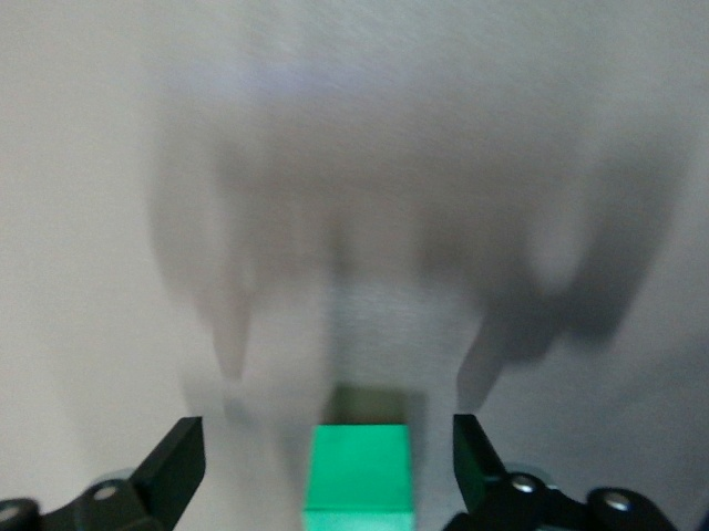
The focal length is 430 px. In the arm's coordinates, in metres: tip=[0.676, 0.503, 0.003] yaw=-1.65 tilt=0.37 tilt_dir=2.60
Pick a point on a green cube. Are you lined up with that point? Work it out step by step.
Green cube: pixel (357, 475)
Going straight down, the gripper lands at: (329, 423)
Error right in the picture ~ 0.016 m
Error up in the picture ~ 0.005 m (measured parallel to the ground, though from here the point appears below the landing spot)
Picture right, in the arm's axes = (cos(yaw), sin(yaw)) = (cos(-1.65), sin(-1.65)) = (-0.079, -0.997)
Picture up, in the arm's axes = (-sin(yaw), cos(yaw)) = (0.997, -0.079)
Move = error right * picture right + error up * picture up = 0.016 * (-0.079, -0.997) + 0.005 * (0.997, -0.079) = (0.004, -0.016) m
Goal = tip + move = (0.676, 0.503) + (0.004, -0.016) = (0.680, 0.487) m
Length of the move = sqrt(0.004**2 + (-0.016)**2) = 0.016 m
Lined up (within 0.02 m)? 0.016 < 0.02, so yes
